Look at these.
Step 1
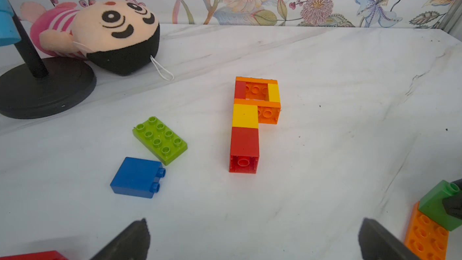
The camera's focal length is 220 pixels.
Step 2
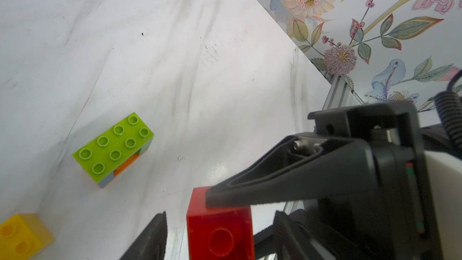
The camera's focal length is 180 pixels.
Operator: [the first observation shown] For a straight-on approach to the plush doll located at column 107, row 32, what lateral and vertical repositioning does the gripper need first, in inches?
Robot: Needs 7.6 inches left and 1.6 inches up to point at the plush doll located at column 107, row 32.
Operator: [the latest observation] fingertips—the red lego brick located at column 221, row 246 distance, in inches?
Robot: About 0.5 inches.
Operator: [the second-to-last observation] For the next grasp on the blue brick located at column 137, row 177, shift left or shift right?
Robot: Left!
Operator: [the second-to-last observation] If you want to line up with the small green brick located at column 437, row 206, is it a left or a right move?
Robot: I'd say right.
